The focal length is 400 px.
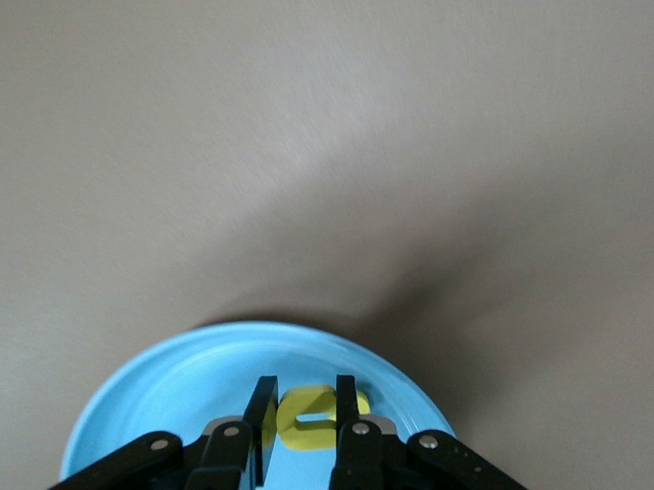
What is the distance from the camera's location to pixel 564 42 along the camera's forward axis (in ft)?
0.561

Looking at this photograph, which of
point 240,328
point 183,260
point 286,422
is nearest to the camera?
point 286,422

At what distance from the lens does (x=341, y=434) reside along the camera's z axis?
0.380 feet

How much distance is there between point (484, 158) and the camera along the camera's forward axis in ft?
0.592

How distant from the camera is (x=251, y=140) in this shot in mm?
184

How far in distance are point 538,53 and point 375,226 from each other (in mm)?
104

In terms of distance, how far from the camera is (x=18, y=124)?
0.617 feet

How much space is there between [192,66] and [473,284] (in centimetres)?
16.6

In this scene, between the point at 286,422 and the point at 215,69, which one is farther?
the point at 215,69

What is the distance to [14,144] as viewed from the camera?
0.622ft

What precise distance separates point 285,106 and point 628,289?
0.184m

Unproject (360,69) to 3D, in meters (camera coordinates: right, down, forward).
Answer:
(0.013, -0.081, 0.177)

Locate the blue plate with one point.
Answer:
[154,407]

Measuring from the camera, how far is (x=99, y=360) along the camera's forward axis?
20.6 cm

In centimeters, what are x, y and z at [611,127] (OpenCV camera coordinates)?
(12.6, -5.5, 17.6)

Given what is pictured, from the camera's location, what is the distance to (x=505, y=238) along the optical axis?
0.610ft

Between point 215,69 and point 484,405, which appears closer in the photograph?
point 215,69

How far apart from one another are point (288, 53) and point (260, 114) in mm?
30
